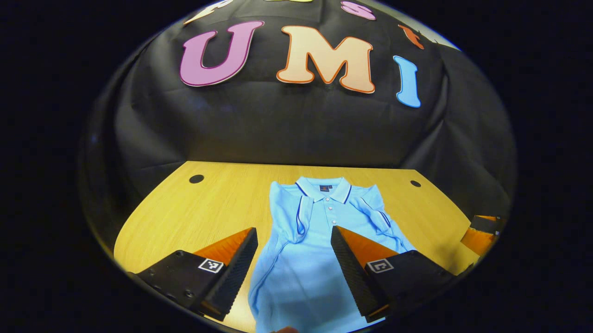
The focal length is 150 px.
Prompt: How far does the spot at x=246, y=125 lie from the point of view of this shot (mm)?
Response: 420 mm from the camera.

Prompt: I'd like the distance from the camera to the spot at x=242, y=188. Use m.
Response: About 0.372 m from the camera.

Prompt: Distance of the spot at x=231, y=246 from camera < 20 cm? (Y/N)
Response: Y.

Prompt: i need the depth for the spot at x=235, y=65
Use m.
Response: I'd estimate 0.305 m.

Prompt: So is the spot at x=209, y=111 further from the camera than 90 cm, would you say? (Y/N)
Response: N.

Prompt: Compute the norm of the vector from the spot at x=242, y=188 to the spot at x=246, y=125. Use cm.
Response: About 21.7 cm.

